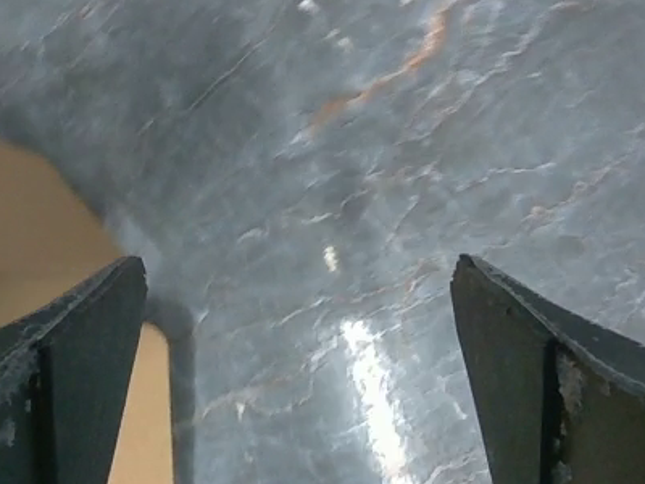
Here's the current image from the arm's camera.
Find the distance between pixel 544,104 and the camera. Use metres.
0.292 m.
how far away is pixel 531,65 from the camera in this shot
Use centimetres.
29.1 cm.
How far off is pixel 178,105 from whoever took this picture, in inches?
11.1 in.
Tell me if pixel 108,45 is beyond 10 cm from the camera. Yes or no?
Yes.
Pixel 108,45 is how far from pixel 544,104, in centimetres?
20.3 cm.
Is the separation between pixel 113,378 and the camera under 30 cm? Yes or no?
Yes.
